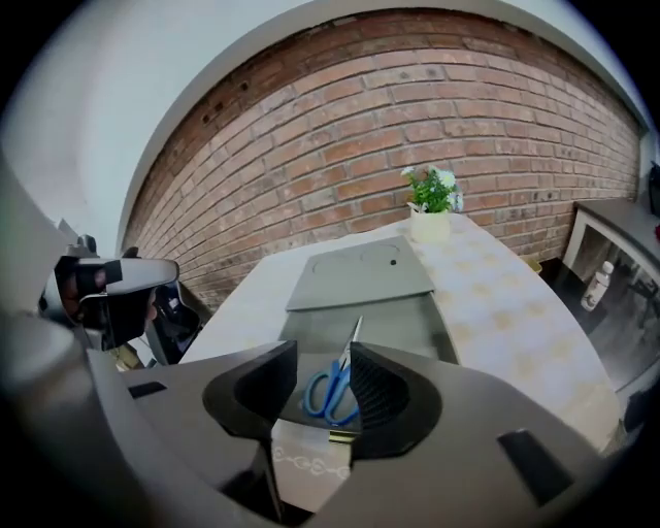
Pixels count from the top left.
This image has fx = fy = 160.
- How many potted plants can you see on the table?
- There is one potted plant on the table.
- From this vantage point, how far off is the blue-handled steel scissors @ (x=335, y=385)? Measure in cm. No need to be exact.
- Approx. 16 cm.
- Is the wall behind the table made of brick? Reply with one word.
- Yes
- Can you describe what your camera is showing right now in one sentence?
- My gripper is over a light-coloured table with a pair of blue-handled scissors between its jaws, a grey box behind them, and a potted plant near a brick wall.
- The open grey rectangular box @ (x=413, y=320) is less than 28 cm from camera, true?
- Yes.
